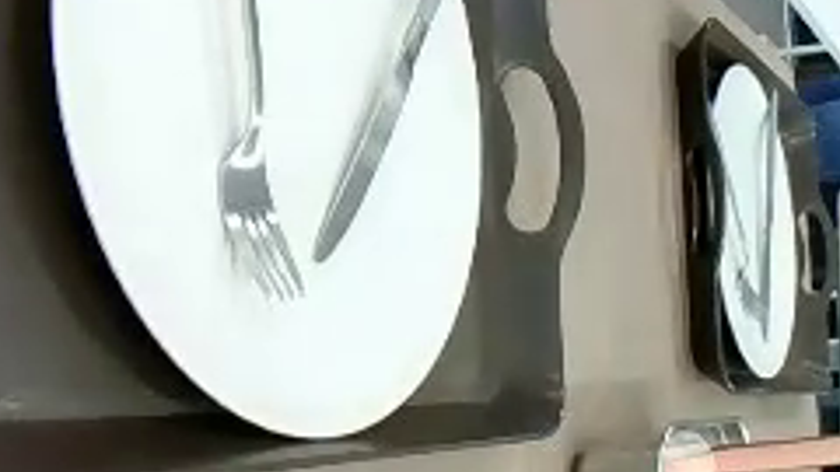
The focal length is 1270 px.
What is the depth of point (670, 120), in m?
0.899
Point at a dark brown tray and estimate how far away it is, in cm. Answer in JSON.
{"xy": [36, 386], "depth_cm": 33.3}
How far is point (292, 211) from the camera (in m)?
0.441
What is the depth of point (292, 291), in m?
0.433
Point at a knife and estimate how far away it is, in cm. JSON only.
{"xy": [393, 89], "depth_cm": 50.1}
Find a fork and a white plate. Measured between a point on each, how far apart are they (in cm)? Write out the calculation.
Fork: pixel (246, 197), depth ≈ 41.1 cm
White plate: pixel (736, 110), depth ≈ 101.6 cm
Difference across the image ≈ 25.3 cm
Depth difference = 101.6 - 41.1 = 60.5 cm
Straight-line distance = √(difference across the image² + depth difference²) = √(25.3² + 60.5²) = 65.6 cm
